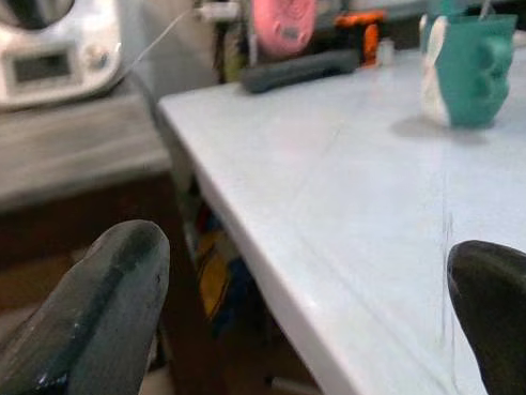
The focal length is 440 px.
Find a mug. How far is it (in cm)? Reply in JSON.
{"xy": [466, 48], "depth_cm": 36.5}
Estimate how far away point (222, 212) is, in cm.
36.3
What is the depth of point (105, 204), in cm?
45.4
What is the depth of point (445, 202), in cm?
29.5
